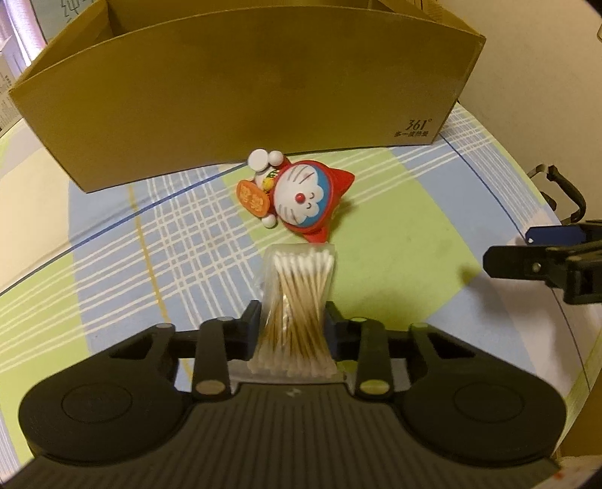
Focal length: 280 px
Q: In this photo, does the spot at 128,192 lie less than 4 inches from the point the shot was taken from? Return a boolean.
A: false
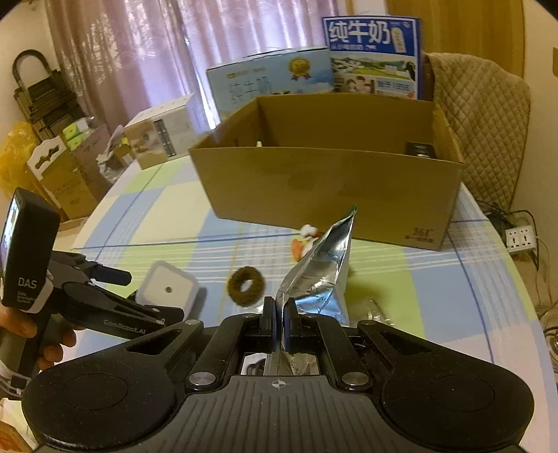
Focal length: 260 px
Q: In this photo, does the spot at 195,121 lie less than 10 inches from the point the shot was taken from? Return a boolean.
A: false
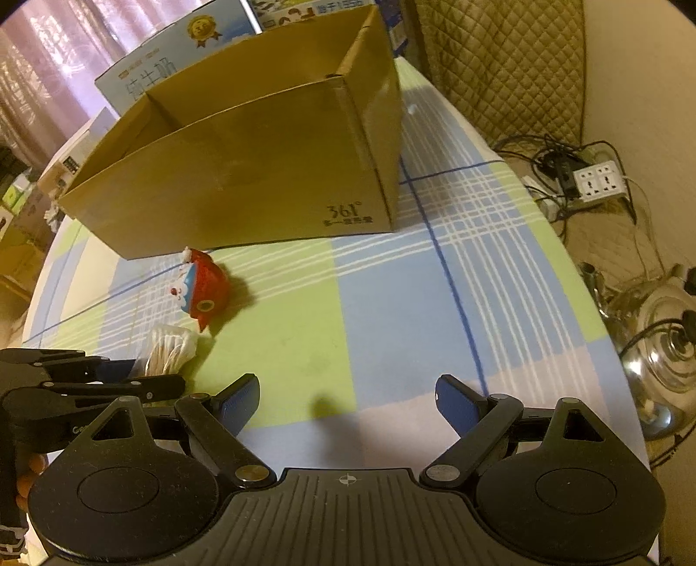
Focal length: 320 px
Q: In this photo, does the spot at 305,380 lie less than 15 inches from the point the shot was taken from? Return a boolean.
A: true
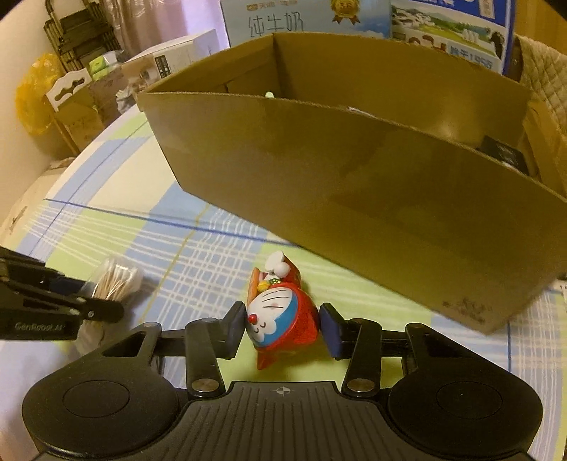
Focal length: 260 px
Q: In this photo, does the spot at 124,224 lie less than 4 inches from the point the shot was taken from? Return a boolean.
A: false
